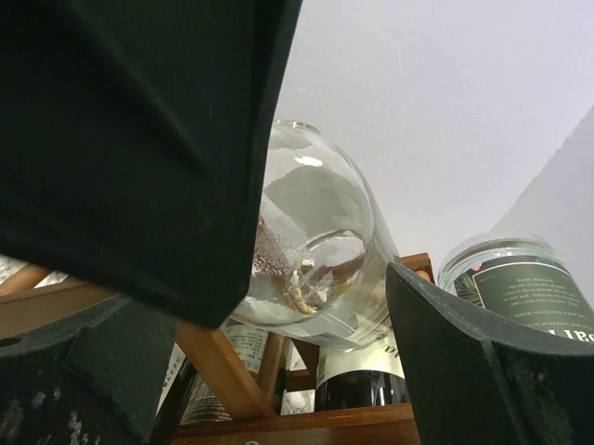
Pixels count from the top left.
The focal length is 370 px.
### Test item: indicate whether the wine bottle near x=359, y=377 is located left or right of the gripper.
right

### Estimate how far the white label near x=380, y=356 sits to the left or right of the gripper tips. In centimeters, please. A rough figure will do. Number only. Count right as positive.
6

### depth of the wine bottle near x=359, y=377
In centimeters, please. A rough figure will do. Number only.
23

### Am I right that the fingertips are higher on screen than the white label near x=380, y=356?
yes

